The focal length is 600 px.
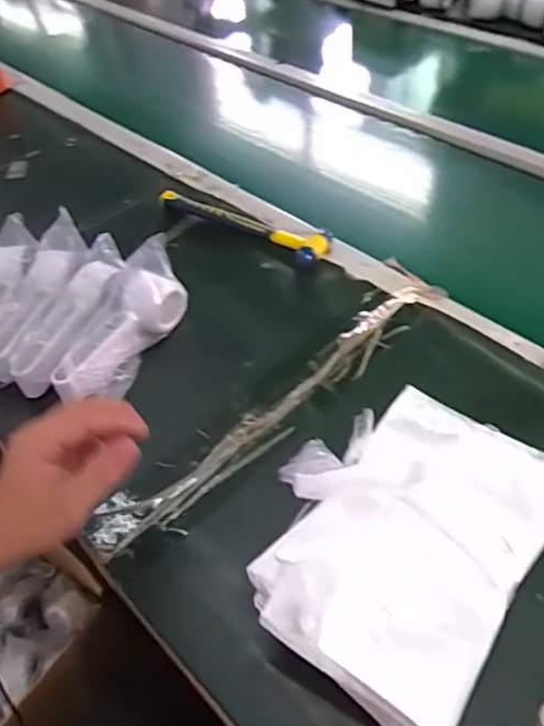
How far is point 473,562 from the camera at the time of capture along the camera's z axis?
1.380ft

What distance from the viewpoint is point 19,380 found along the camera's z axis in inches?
22.92

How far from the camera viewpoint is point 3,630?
0.958 m

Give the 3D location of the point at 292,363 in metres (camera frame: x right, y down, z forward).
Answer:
(0.021, 0.000, 0.617)

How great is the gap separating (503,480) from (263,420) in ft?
0.723

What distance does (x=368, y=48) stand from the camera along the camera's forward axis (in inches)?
54.36

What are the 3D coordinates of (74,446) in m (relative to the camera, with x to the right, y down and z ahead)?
(-0.132, 0.056, 0.405)

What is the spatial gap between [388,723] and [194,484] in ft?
0.780

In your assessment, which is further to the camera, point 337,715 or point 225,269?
point 225,269

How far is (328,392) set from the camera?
22.80 inches

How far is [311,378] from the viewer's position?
597mm

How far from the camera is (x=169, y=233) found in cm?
77.8

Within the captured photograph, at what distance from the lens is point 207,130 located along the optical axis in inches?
66.72

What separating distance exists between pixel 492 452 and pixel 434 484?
5.9cm

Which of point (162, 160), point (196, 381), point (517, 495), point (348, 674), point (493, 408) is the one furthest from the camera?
point (162, 160)

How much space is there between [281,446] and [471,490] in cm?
17.6

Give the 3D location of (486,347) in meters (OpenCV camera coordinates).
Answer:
(0.207, -0.015, 0.581)

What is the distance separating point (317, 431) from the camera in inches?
21.65

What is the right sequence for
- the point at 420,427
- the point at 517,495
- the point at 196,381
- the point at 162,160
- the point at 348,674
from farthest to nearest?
1. the point at 162,160
2. the point at 196,381
3. the point at 420,427
4. the point at 517,495
5. the point at 348,674

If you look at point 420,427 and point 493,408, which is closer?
point 420,427

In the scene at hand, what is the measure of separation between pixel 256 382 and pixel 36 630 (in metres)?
0.678

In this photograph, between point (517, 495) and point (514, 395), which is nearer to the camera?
point (517, 495)

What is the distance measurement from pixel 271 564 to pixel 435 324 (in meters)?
0.301
